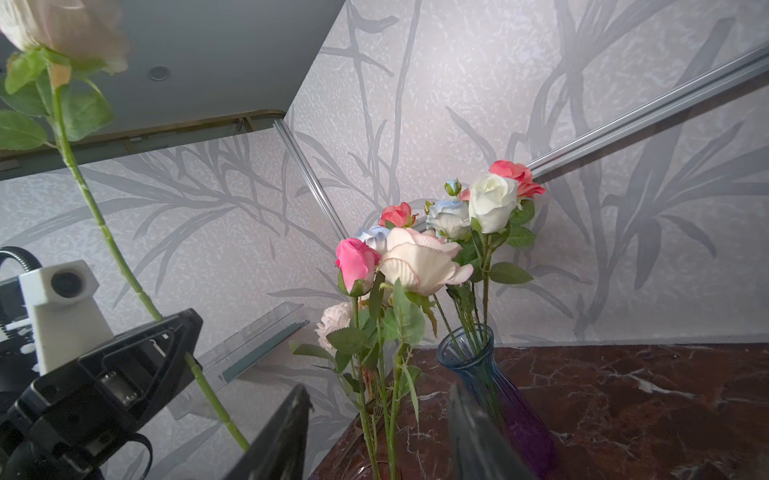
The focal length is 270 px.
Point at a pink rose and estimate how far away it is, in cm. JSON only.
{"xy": [359, 257], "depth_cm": 28.3}
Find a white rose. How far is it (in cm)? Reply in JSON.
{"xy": [495, 201], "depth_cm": 26.8}
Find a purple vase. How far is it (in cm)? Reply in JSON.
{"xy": [519, 424], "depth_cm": 42.8}
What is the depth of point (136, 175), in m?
0.722
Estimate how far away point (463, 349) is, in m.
0.471
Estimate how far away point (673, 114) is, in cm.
42.1
